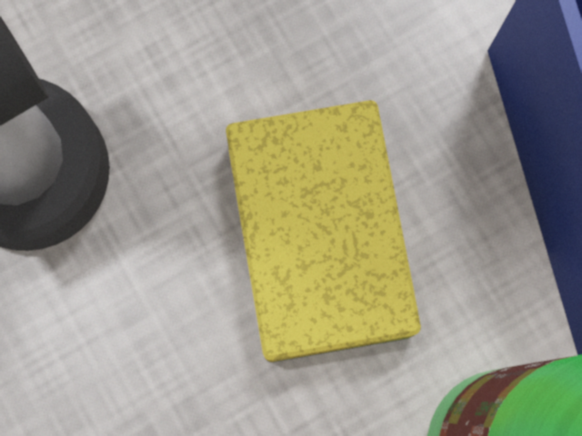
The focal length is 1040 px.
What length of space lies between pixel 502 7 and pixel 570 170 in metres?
0.126

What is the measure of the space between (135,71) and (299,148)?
0.335ft

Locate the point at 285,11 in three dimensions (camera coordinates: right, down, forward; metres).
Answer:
(-0.003, -0.107, 0.539)

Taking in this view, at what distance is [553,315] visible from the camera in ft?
1.679

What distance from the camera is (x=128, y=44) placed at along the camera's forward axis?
53.6 centimetres

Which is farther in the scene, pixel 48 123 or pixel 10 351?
pixel 10 351

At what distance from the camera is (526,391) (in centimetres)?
33.3

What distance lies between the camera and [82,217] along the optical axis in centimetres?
50.1

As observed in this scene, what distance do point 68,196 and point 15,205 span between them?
0.025 m

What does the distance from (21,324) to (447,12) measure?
267 mm

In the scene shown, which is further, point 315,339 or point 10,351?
point 10,351

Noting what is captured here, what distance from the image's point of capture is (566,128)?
0.443 metres

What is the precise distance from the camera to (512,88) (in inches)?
19.97

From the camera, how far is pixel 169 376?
506 millimetres

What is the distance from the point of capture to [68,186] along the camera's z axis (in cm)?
48.7

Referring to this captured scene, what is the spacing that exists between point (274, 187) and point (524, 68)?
0.419ft

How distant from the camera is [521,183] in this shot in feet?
1.718

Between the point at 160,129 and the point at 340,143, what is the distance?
0.316ft

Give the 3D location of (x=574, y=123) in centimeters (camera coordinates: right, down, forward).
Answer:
(11.7, -3.9, 43.2)

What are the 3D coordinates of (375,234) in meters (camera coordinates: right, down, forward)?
(0.039, 0.008, 0.485)
